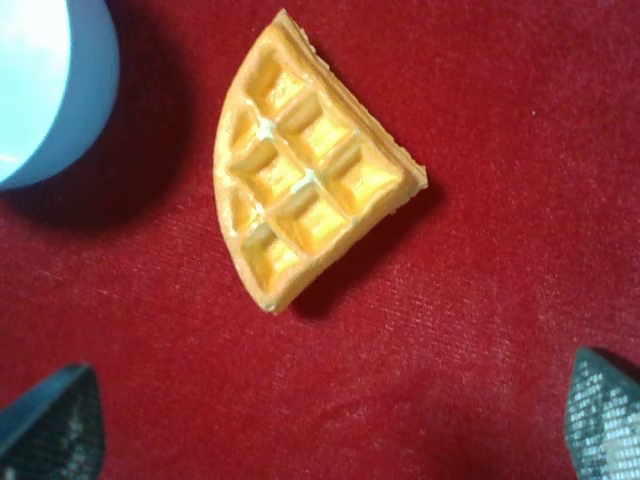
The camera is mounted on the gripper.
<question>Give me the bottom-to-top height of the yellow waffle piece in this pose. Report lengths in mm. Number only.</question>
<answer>37</answer>
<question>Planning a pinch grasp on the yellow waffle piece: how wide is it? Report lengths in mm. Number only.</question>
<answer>69</answer>
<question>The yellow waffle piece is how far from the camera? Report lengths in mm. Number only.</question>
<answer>221</answer>
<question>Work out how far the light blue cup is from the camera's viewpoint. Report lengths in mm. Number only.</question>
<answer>213</answer>
